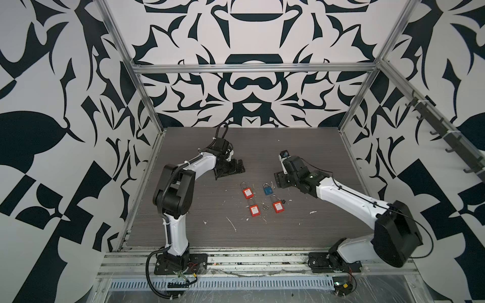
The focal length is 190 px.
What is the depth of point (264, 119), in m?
1.25
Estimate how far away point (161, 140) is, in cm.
123.5
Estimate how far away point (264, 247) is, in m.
0.81
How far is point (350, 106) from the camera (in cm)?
115.7
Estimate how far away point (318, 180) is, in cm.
59.5
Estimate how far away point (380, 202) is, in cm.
47.6
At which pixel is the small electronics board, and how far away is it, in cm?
(341, 284), 72.4 cm
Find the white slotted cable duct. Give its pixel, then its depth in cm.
(298, 282), 71.8 cm
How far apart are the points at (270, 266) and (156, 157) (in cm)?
81.6
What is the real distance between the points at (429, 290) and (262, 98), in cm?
108.2
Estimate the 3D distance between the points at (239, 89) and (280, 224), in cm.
73.2
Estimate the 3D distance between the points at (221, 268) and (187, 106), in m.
0.87
